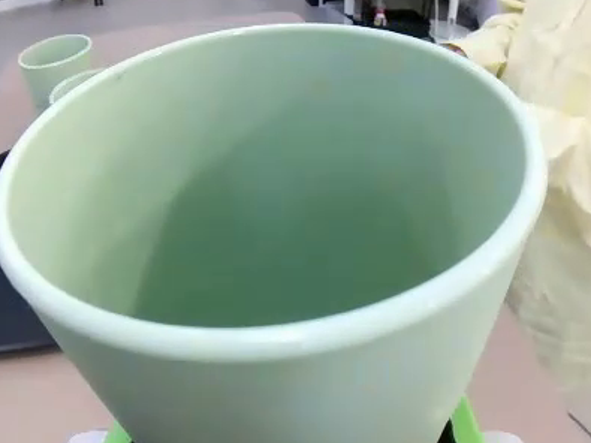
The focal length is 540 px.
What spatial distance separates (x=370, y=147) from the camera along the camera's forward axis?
0.119m

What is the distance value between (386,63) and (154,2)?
393.0 centimetres

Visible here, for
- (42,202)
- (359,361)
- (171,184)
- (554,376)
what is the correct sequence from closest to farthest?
1. (359,361)
2. (42,202)
3. (171,184)
4. (554,376)

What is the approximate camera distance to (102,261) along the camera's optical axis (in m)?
0.111

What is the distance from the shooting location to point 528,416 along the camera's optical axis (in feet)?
1.322

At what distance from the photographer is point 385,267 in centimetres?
13.5

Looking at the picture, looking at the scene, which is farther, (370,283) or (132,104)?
(370,283)

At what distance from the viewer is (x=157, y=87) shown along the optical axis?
0.364ft

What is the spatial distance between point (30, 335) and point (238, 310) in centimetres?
38.9

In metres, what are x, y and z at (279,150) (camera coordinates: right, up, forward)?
(-0.004, 0.017, 0.127)

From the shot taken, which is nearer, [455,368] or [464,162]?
[455,368]

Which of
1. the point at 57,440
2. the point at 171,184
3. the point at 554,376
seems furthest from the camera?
the point at 554,376

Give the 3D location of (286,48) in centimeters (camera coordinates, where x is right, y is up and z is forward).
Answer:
(-0.2, 3.8, 11.4)

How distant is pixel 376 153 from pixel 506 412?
37.0cm

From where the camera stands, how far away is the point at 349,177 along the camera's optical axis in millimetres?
126

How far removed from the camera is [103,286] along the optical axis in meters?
0.113

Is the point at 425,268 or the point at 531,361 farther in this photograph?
the point at 531,361

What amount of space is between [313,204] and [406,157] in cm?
2.9

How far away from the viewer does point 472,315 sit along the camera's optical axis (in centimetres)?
6.8

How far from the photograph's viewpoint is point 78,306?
0.062 m

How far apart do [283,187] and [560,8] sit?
1.952 ft

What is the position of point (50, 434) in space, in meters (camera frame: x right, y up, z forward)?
(-0.197, -0.171, 0.383)
